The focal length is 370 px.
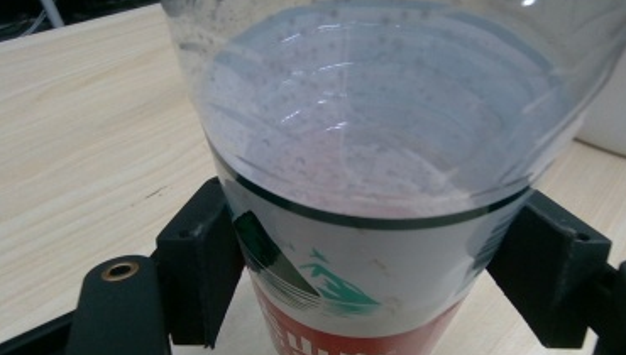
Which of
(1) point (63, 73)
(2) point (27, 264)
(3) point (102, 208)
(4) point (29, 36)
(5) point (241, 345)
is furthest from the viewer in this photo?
(4) point (29, 36)

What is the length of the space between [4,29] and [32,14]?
121 mm

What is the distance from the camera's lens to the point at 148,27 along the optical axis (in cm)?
36.5

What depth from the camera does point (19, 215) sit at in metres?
0.207

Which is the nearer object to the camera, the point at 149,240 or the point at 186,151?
the point at 149,240

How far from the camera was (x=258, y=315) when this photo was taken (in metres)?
0.169

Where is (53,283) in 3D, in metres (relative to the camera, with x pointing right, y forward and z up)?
(-0.123, 0.180, -0.050)

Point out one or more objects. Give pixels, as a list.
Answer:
- bottle (369,137)

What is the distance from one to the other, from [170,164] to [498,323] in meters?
0.203

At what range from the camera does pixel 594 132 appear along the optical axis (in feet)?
0.807

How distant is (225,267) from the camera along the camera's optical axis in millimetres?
81

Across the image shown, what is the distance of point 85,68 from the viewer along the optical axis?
0.311m

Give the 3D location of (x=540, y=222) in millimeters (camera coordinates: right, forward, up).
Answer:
(48, 74, -9)

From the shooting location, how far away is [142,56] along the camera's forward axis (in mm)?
326

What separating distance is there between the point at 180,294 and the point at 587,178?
10.35 inches

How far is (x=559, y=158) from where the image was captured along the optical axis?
24.5 cm

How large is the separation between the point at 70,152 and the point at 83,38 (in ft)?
0.546

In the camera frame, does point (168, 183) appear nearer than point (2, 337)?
No
